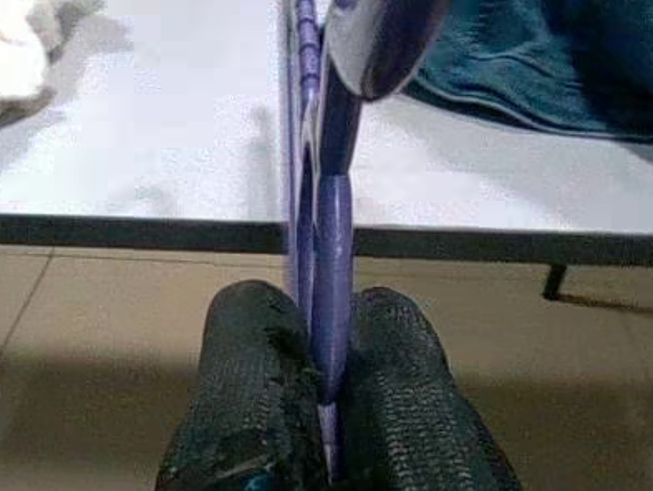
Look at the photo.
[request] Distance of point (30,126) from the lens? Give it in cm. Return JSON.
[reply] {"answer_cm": 30.4}
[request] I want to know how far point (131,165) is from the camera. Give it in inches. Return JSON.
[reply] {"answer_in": 11.1}
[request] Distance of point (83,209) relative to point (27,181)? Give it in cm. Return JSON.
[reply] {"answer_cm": 3.4}
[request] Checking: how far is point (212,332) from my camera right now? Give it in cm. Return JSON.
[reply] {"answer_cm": 7.6}
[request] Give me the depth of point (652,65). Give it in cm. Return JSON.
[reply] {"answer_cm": 28.4}
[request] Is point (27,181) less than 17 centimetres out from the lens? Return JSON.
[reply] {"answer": false}
